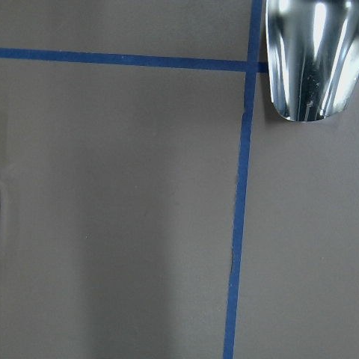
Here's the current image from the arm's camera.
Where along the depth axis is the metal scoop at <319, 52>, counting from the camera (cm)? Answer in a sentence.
It's about 30.8cm away.
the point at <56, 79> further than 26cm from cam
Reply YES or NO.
YES.
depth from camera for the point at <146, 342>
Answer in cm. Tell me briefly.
Depth: 35.6cm.
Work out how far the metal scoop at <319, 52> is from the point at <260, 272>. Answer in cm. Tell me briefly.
approx 21.5cm
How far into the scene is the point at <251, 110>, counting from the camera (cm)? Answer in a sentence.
The depth is 33.5cm.
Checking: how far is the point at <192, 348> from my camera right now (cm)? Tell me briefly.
35.2cm or so.
